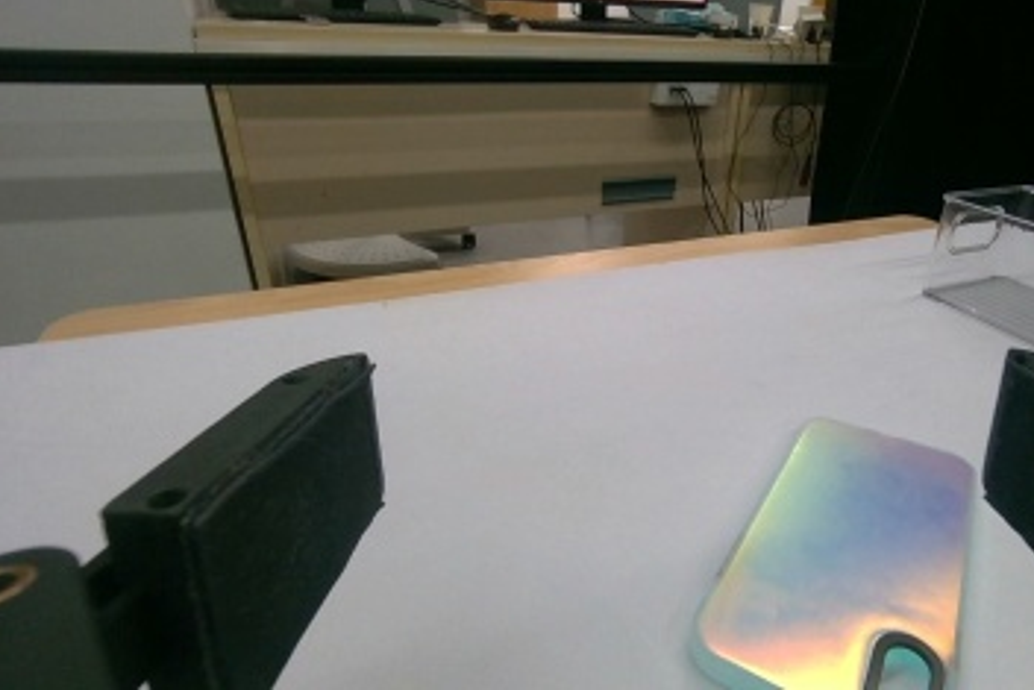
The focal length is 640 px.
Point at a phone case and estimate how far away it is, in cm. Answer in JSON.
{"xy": [844, 565], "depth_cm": 23.0}
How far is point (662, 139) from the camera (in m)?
1.59
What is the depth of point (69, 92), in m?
1.05
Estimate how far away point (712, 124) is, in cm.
161.8
